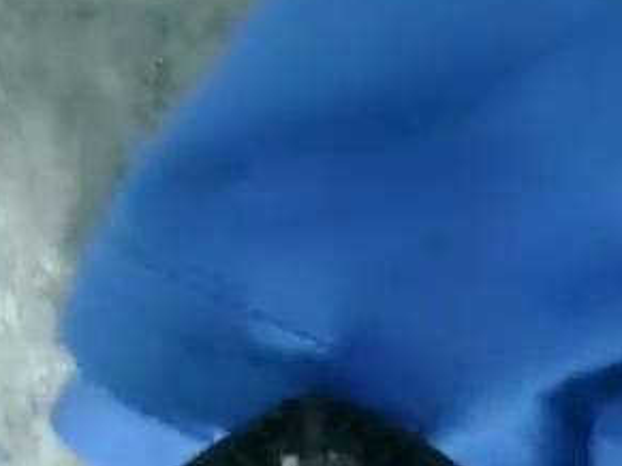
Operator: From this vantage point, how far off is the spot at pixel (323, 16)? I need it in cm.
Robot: 12.0
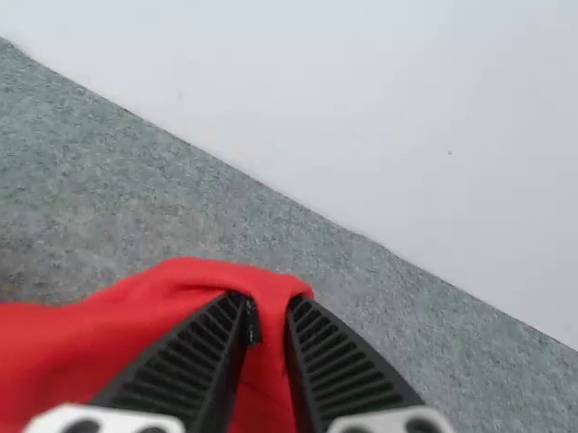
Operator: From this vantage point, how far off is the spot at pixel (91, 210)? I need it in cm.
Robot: 32.8
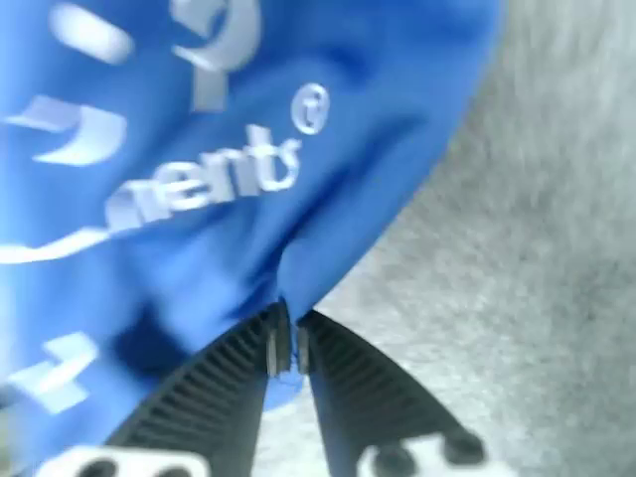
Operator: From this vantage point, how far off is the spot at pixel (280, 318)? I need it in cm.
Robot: 12.4
